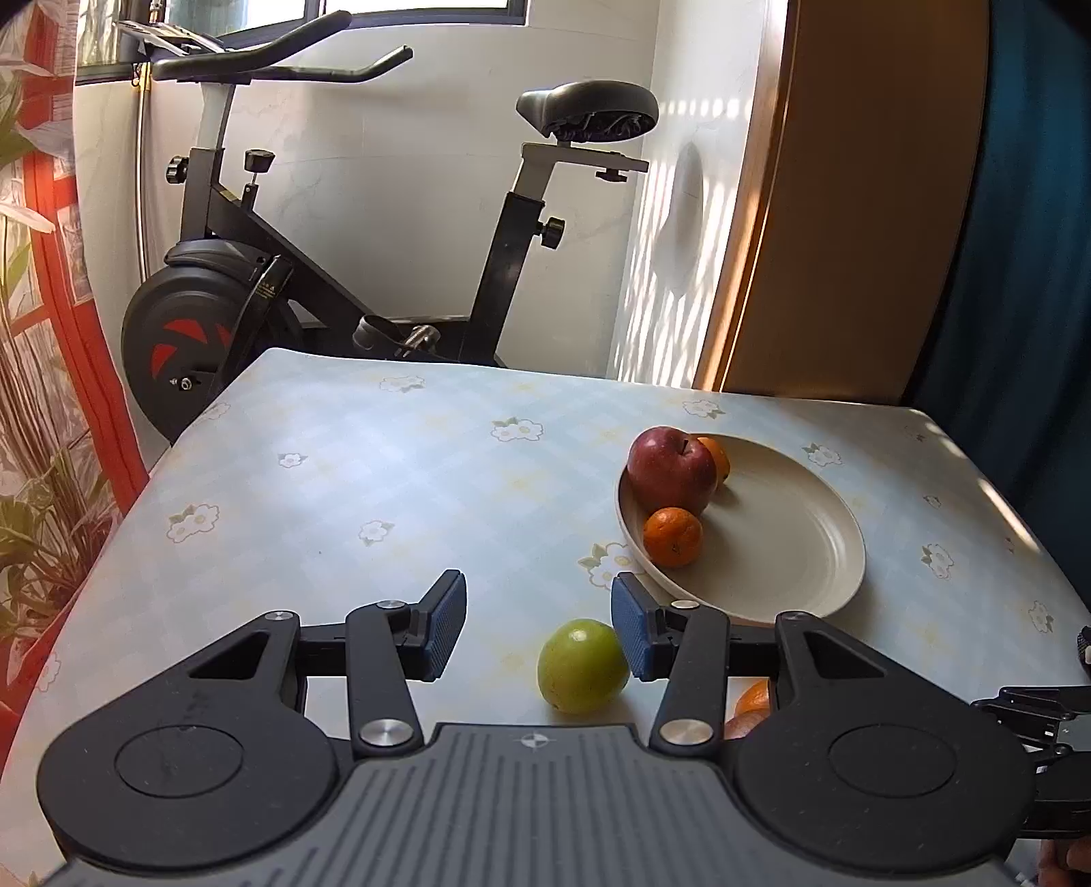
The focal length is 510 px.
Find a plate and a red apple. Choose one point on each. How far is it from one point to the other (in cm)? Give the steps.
Plate: pixel (782, 537), depth ≈ 35.1 cm
Red apple: pixel (672, 469), depth ≈ 32.5 cm
Difference across the image ≈ 11.0 cm
Depth difference = 35.1 − 32.5 = 2.6 cm
Straight-line distance = √(difference across the image² + depth difference²) = √(11.0² + 2.6²) = 11.3 cm
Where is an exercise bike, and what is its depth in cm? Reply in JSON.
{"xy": [213, 309], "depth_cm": 77.2}
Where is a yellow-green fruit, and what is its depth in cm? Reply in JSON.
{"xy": [581, 663], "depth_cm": 22.4}
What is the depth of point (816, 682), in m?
0.066
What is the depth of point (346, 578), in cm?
29.7
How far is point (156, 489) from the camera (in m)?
0.333
